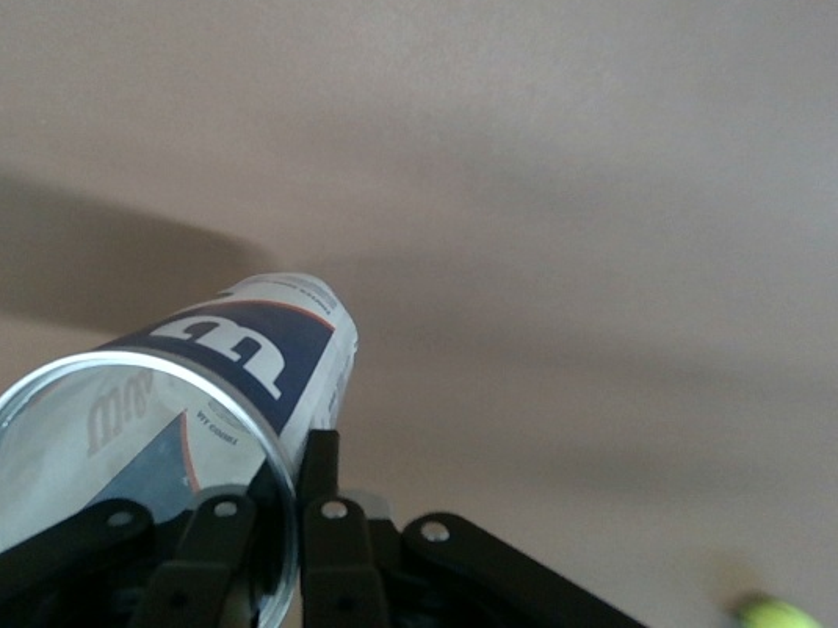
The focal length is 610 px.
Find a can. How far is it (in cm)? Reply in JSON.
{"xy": [168, 415], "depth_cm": 20.0}
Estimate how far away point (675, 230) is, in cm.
44.3
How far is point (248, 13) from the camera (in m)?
0.316
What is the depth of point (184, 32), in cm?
31.1
